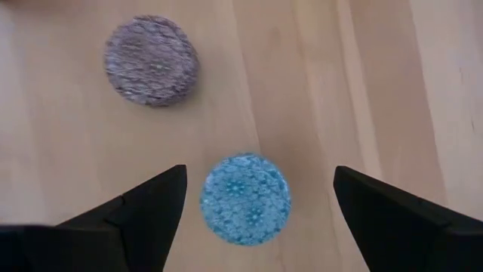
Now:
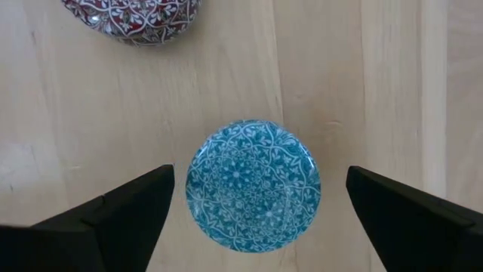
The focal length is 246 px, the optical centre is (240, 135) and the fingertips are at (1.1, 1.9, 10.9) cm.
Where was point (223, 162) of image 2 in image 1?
[227, 179]
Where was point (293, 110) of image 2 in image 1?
[267, 141]
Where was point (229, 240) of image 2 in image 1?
[227, 234]
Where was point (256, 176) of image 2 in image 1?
[248, 190]
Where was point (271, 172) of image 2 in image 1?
[258, 188]
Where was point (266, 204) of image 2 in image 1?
[253, 210]
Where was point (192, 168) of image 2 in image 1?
[207, 182]
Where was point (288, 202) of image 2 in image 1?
[268, 210]
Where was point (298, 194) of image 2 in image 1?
[275, 205]
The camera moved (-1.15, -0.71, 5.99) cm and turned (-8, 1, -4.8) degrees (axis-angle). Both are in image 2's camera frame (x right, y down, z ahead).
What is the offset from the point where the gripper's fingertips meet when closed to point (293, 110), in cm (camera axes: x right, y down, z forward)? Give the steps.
In image 1: (267, 141)
Lens distortion: small
Without the rotation = (267, 141) rotated by (8, -1, 4.8) degrees = (264, 109)
Shift in x = 264 - 293 = -29 px
Pixels from centre = 264 - 240 = 24 px
Depth = (focal length * move right - pixels from centre * move ahead) / shift = (246 * (-1.15) - 24 * 5.99) / (-29) = (-282.9 - 143.76) / (-29) = -426.66 / (-29) = 14.7 cm
Right of the camera = (x - centre x) * depth / focal length = (293 - 240) * 14.7 / 246 = 3.2 cm
Down from the camera = (y - centre y) * depth / focal length = (110 - 135) * 14.7 / 246 = -1.5 cm
From the fingertips = (right, down, depth) - fingertips = (3.2, -1.5, 14.7) - (1.1, 1.9, 10.9) = (2.1, -3.4, 3.8) cm
Would closing now pinch that exact spot? no
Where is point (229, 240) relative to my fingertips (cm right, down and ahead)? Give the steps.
In image 1: (227, 234)
Lens distortion: small
Without the rotation = (227, 234) rotated by (8, -1, 4.8) degrees = (217, 195)
Shift in y = 195 - 240 = -45 px
Pixels from centre = 195 - 135 = 60 px
Depth = (focal length * move down - pixels from centre * move ahead) / shift = (246 * (-0.71) - 60 * 5.99) / (-45) = (-174.66 - 359.4) / (-45) = -534.06 / (-45) = 11.9 cm
Right of the camera = (x - centre x) * depth / focal length = (229 - 240) * 11.9 / 246 = -0.5 cm
Down from the camera = (y - centre y) * depth / focal length = (240 - 135) * 11.9 / 246 = 5.1 cm
From the fingertips = (right, down, depth) - fingertips = (-0.5, 5.1, 11.9) - (1.1, 1.9, 10.9) = (-1.6, 3.2, 1.0) cm
Would closing now pinch that exact spot? no
